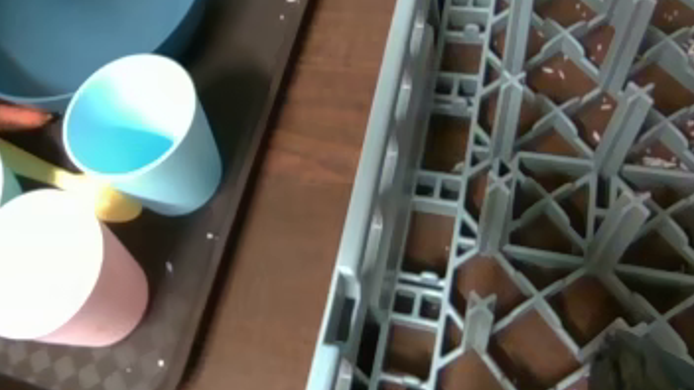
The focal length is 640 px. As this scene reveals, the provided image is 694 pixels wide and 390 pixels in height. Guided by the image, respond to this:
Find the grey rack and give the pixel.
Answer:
(624,101)

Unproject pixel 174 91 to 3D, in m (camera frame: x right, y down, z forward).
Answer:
(-0.098, -0.059, 0.351)

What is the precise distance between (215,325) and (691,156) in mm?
271

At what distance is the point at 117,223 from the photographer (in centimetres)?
39.9

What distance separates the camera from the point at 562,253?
1.156 ft

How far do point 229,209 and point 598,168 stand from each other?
207 millimetres

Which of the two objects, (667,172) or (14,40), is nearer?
(667,172)

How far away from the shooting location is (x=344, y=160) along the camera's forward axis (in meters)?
0.40

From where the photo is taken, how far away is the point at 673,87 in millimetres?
384

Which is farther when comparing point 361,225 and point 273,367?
point 273,367

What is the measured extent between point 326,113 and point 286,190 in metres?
0.06

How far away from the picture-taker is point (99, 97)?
1.140ft

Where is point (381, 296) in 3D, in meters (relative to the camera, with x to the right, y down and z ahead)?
(0.016, 0.050, 0.329)

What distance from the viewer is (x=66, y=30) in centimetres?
47.0

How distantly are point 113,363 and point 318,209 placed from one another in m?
0.15

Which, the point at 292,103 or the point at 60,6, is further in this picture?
the point at 60,6

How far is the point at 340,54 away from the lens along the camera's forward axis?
1.415ft

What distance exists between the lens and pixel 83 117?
1.126 feet
